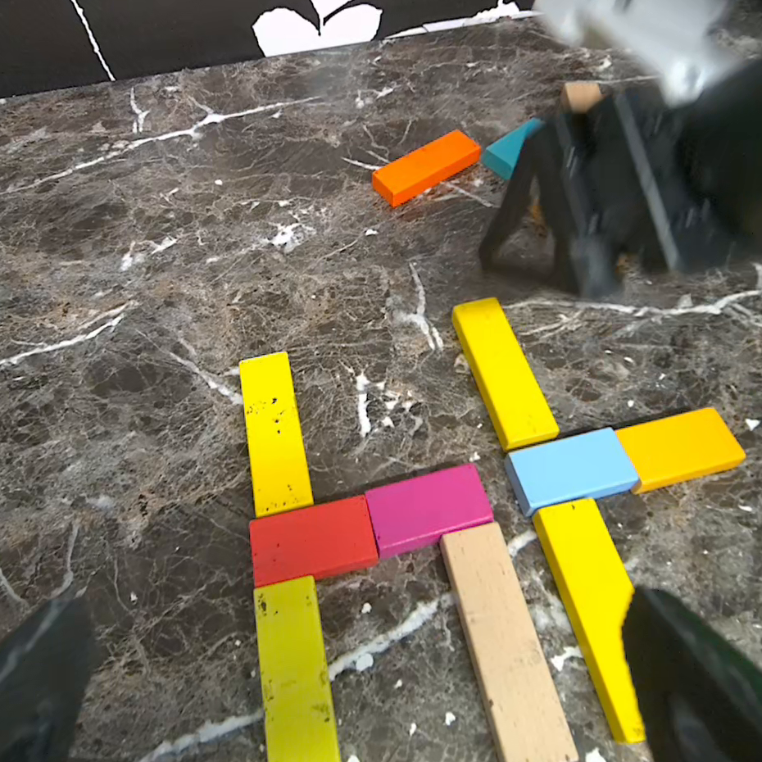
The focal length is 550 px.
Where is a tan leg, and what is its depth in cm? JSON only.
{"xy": [504, 648], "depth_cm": 24.0}
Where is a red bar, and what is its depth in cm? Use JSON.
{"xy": [312, 538], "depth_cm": 26.9}
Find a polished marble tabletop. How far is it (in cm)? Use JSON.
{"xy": [2, 336], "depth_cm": 36.5}
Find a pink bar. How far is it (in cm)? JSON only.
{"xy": [427, 508], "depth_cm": 27.7}
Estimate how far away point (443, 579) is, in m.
0.27
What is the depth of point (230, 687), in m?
0.25
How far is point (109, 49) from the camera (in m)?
0.56
